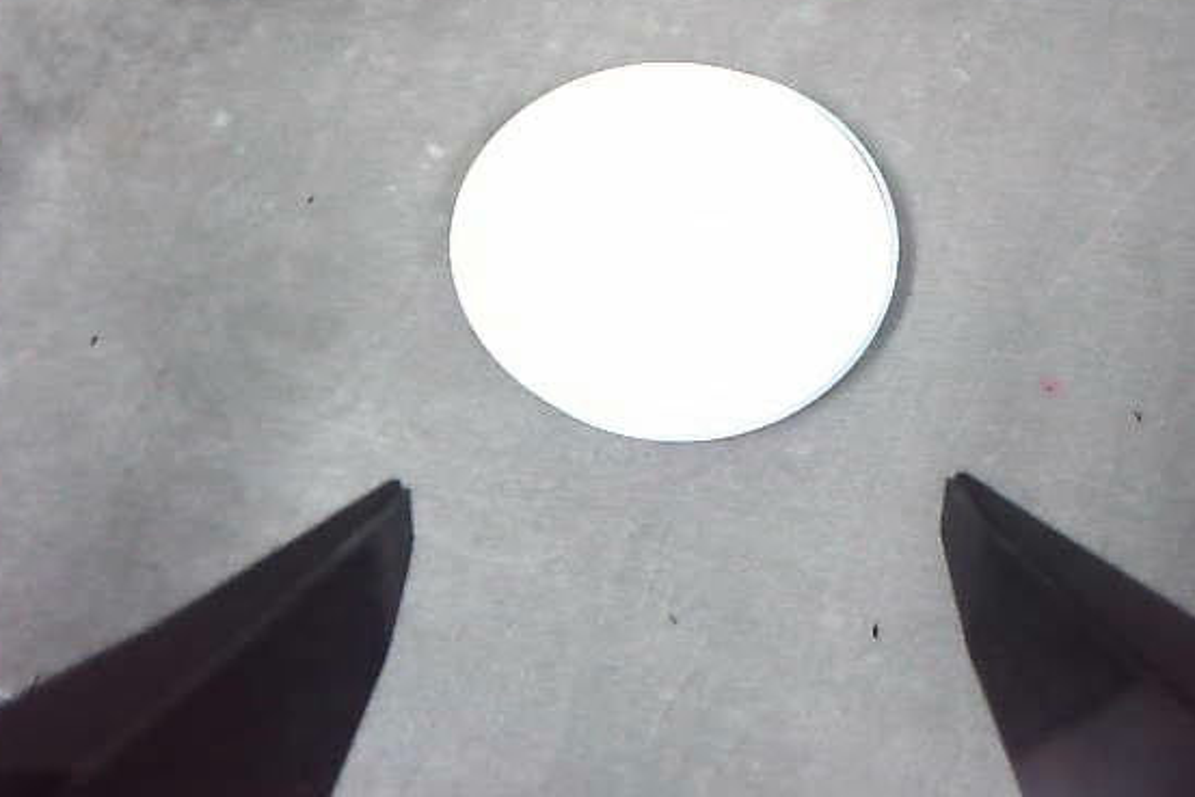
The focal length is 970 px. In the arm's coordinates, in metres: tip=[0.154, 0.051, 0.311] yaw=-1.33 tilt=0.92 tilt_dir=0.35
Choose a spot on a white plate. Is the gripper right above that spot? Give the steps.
White plate: at (675, 236)
Where the gripper would land: (775, 752)
Error right in the image ≈ -0.039 m
Error up in the image ≈ 0.230 m
Image right, in the arm's axes = (cos(yaw), sin(yaw)) = (cos(-1.33), sin(-1.33)) = (0.238, -0.971)
Image up, in the arm's axes = (-sin(yaw), cos(yaw)) = (0.971, 0.238)
Move = error right × image right + error up × image up = -0.039 × (0.238, -0.971) + 0.230 × (0.971, 0.238) = (0.214, 0.093) m
New position = tip + move = (0.154, 0.051) + (0.214, 0.093) = (0.368, 0.144) m
Distance to move = √(0.214² + 0.093²) = 0.233 m
Lined up (within 0.02 m)? 0.233 ≥ 0.02, so no
